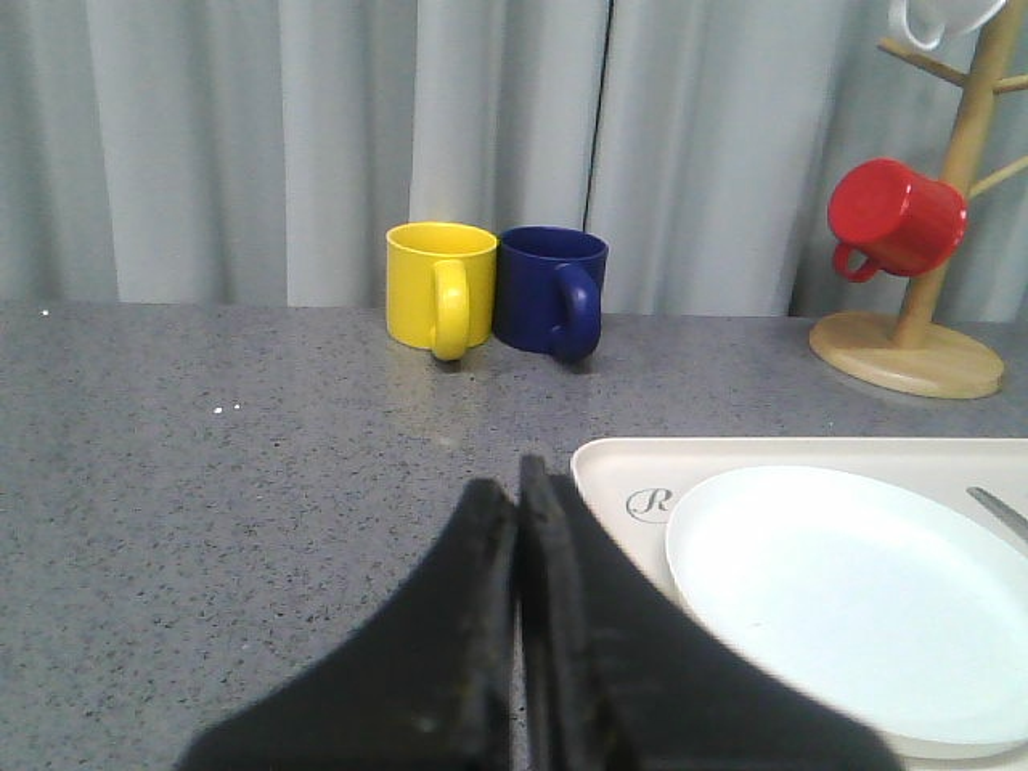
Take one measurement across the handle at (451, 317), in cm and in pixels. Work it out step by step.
Physical size ≈ 7.4 cm
Edges: (451, 261), (451, 360)
Size in the image = 360 - 261 = 99 px
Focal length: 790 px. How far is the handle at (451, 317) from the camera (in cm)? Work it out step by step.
Distance from the camera = focal length × physical size / size in the image = 790 × 7.4 / 99 = 59.1 cm
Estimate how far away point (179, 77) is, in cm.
60.8
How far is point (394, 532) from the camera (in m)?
0.411
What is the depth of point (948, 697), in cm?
33.4
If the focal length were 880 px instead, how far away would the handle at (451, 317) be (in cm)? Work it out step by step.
Distance from the camera = focal length × physical size / size in the image = 880 × 7.4 / 99 = 65.8 cm
